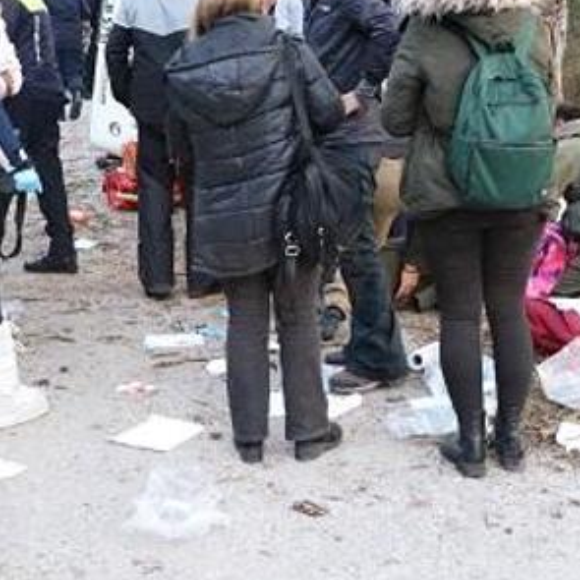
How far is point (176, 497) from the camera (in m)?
3.861
